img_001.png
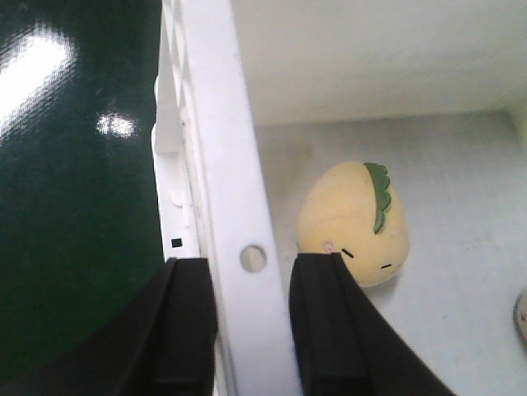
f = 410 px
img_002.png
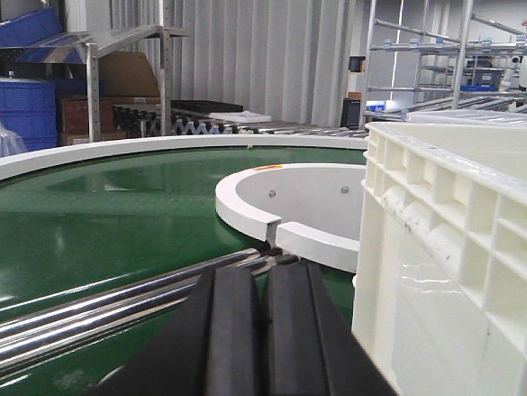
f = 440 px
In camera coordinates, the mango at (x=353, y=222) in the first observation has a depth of 10.3 inches.
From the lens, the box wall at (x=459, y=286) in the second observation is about 8.7 inches away.
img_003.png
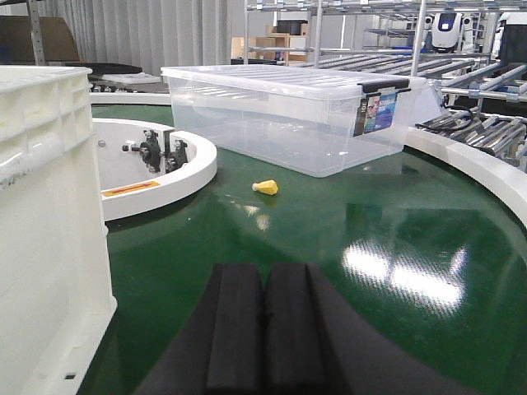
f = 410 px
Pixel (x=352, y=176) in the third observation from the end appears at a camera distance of 11.1 inches.
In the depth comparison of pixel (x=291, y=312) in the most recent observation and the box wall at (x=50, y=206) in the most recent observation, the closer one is pixel (x=291, y=312) in the most recent observation.
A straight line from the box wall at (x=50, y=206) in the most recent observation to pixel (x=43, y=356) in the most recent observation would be 4.4 inches long.
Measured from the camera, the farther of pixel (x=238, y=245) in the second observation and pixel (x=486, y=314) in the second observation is pixel (x=238, y=245) in the second observation.
